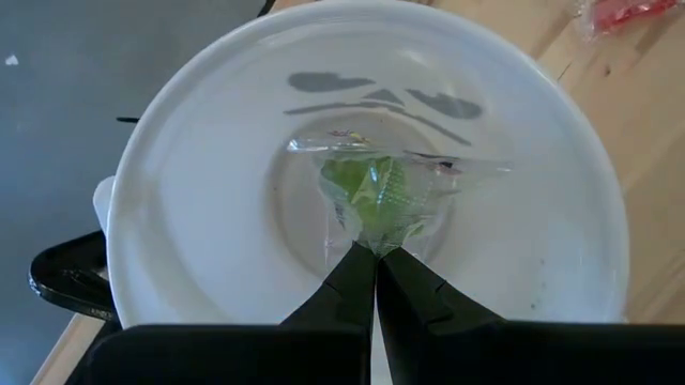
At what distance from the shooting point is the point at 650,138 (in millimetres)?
192

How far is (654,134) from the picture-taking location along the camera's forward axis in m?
0.191

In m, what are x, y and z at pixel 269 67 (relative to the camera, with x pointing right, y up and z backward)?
(-0.026, 0.044, -0.120)

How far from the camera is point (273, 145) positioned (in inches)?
7.37

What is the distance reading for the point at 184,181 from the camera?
129 mm

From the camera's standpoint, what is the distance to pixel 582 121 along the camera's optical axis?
8.6 cm

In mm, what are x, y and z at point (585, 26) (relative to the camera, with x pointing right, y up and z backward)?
(131, 92, -186)

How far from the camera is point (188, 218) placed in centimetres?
13.6

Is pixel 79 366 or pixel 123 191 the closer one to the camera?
pixel 123 191

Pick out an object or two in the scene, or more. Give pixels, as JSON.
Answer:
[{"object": "clear-wrapped green candy", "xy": [368, 191]}]

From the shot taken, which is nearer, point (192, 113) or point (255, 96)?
point (192, 113)

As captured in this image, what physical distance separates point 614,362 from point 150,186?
0.123m

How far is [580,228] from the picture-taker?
0.102 m

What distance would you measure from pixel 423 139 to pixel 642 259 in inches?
5.87

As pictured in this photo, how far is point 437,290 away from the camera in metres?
0.071

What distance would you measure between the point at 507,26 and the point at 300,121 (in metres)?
0.126

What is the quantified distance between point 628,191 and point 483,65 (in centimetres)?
16.3

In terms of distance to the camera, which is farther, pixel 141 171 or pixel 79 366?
pixel 79 366
